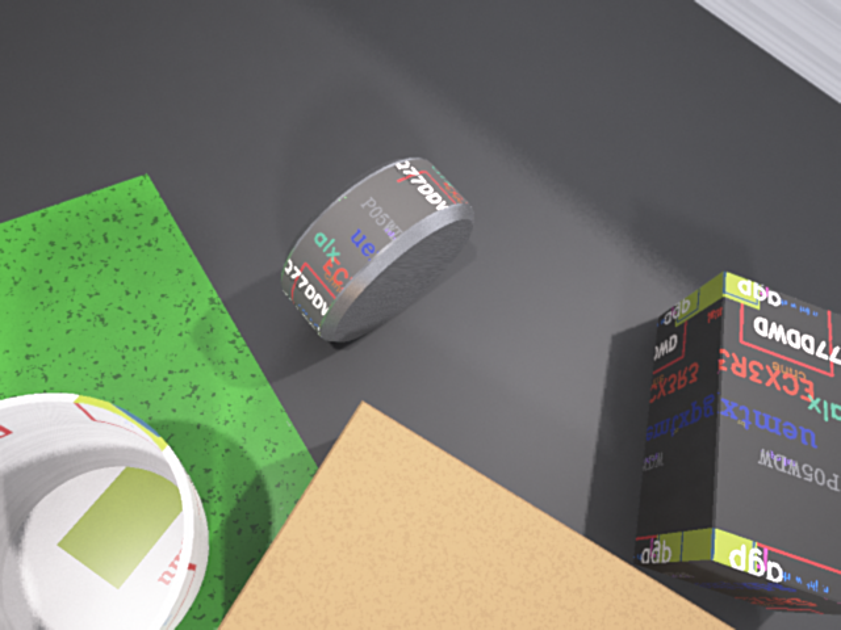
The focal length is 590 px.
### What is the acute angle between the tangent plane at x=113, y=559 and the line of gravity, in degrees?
90

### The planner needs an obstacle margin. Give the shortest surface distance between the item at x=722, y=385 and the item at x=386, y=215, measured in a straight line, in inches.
4.7

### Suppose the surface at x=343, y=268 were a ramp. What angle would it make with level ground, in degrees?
46

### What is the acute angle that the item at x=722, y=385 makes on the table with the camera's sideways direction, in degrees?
74

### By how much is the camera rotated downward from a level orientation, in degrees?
63

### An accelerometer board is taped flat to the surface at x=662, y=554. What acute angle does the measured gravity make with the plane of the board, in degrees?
0

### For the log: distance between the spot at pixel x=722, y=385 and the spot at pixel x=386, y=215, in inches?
6.3

